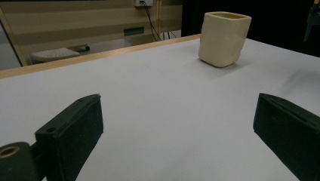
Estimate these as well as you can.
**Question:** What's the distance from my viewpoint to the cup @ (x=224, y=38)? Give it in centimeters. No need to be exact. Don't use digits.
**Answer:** Thirty-four centimetres

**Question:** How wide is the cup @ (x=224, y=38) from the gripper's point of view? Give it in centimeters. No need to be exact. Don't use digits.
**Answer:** Ten centimetres

